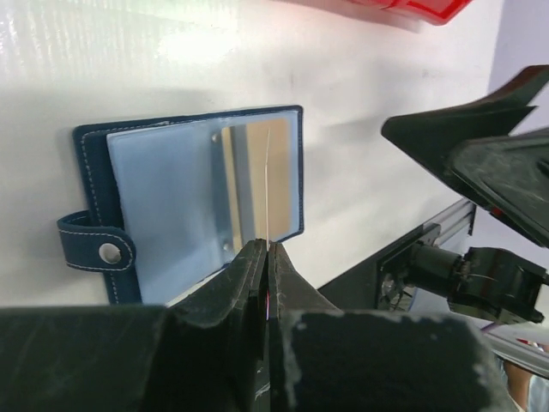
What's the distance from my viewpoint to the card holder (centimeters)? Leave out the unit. 18.6
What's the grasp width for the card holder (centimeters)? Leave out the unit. 9.9
